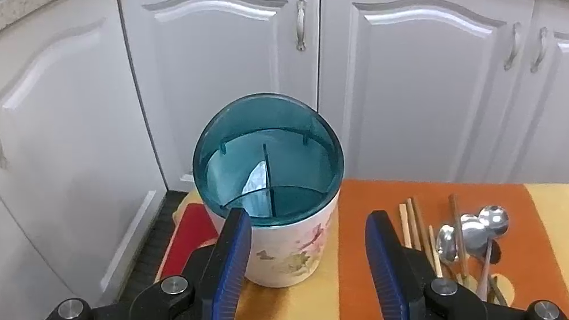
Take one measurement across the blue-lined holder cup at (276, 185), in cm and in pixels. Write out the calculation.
Actual span ≈ 11.5 cm
Edge pixels: (213, 221), (341, 150)
Apparent span = √((341 - 213)² + (221 - 150)²) = 146 px
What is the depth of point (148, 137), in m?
0.900
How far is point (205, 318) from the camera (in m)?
0.070
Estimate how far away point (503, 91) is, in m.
0.702
